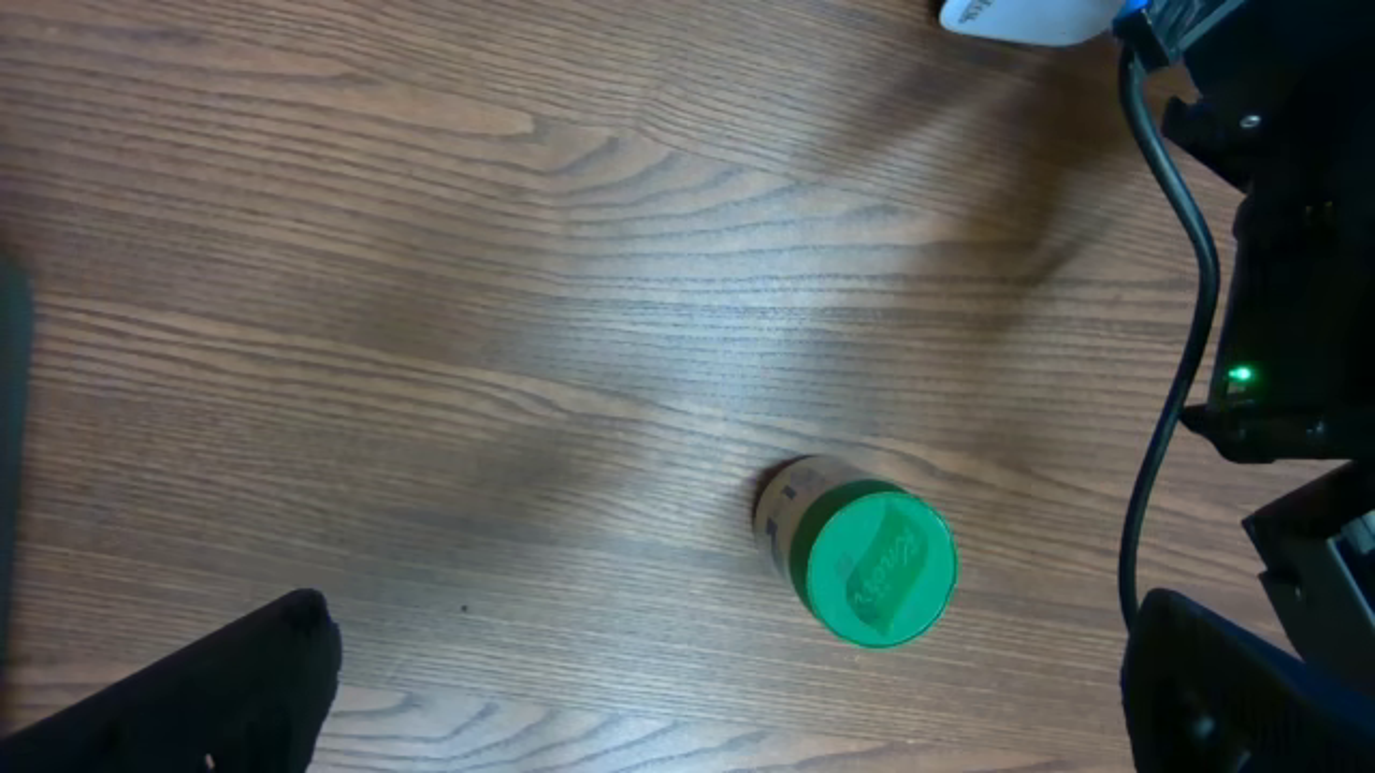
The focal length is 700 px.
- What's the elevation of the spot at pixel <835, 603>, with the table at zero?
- Approximately 87mm.
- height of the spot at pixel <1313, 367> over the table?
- Approximately 174mm.
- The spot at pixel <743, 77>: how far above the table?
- Approximately 0mm.
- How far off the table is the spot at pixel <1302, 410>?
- Approximately 173mm.
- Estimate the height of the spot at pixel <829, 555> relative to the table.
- Approximately 86mm.
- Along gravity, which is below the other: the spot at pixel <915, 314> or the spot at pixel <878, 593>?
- The spot at pixel <915, 314>.
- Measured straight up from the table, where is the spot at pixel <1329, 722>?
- Approximately 294mm.
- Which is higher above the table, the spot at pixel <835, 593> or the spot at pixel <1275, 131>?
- The spot at pixel <1275, 131>.
